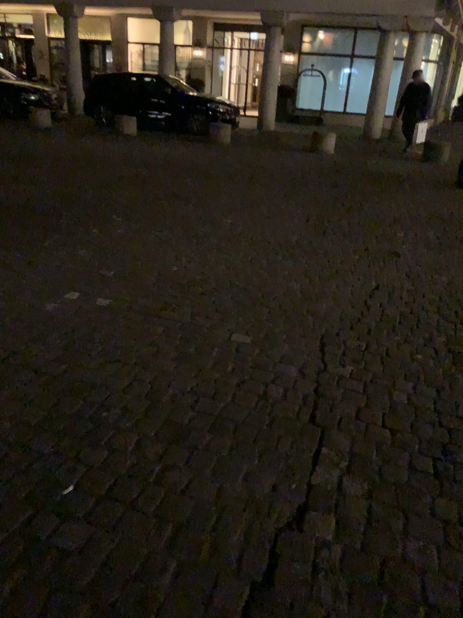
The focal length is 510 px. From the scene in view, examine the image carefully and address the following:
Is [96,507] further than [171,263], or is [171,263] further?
[171,263]

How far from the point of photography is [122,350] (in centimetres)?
244

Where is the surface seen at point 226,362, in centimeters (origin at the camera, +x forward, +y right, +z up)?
(242, -2, -28)

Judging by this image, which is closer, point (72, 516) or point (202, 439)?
point (72, 516)

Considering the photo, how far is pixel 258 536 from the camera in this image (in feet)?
4.93

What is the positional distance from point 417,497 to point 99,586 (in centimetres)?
103

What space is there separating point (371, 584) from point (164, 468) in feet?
2.38

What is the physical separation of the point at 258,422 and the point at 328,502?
451mm

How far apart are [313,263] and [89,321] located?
186 cm

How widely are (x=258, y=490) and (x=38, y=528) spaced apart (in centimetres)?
67

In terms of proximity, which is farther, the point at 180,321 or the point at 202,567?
the point at 180,321

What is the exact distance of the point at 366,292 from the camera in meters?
3.41

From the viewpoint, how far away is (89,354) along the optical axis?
238 cm

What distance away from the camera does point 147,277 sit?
336 centimetres

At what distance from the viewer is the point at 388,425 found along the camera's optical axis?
206cm

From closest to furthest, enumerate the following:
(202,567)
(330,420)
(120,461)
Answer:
(202,567), (120,461), (330,420)

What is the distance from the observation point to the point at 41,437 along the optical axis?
1.83 meters

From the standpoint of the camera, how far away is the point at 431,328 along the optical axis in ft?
9.68

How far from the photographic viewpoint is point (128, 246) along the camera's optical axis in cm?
393

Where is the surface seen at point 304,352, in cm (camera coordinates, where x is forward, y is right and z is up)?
(256, 37, -25)

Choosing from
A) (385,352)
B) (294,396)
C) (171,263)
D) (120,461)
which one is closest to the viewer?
(120,461)

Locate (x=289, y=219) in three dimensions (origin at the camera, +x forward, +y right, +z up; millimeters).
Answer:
(4980, 572, 801)

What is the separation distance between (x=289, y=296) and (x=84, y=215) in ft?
7.67
